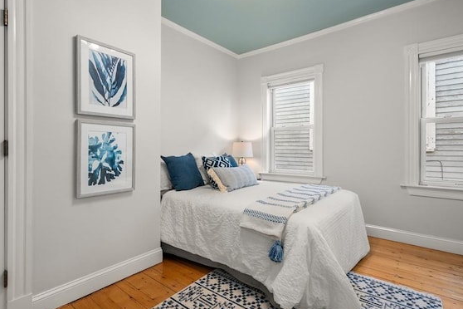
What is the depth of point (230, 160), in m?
3.262
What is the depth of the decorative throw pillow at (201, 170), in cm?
308.1
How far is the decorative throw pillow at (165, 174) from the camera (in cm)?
283.8
